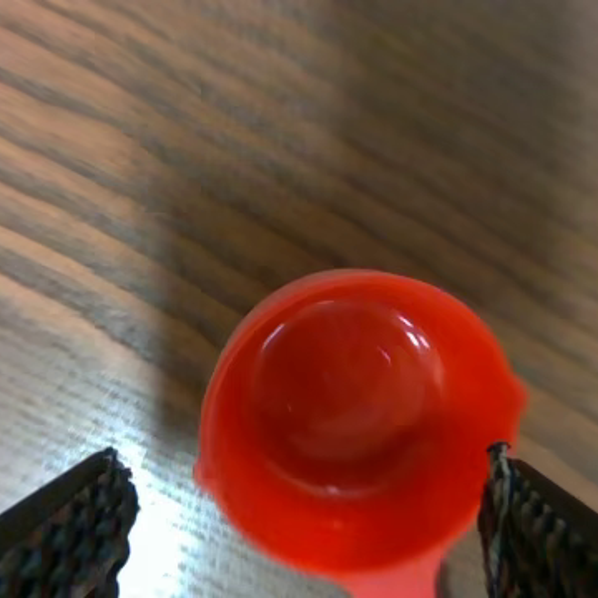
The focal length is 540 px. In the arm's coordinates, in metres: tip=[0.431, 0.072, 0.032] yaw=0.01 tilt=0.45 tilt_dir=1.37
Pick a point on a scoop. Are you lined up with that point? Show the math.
Scoop: at (364, 399)
Going straight down, the gripper lands at: (292, 435)
Error right in the image ≈ 0.018 m
Error up in the image ≈ 0.009 m
Image right, in the arm's axes = (cos(yaw), sin(yaw)) = (cos(0.01), sin(0.01)) = (1.000, 0.010)
Image up, in the arm's axes = (-sin(yaw), cos(yaw)) = (-0.010, 1.000)
Move = error right * image right + error up * image up = 0.018 * (1.000, 0.010) + 0.009 * (-0.010, 1.000) = (0.018, 0.009) m
Goal = tip + move = (0.431, 0.072) + (0.018, 0.009) = (0.449, 0.081) m
Length of the move = sqrt(0.018^2 + 0.009^2) = 0.02012 m
Lined up (within 0.02 m)? 0.02012 >= 0.02, so no
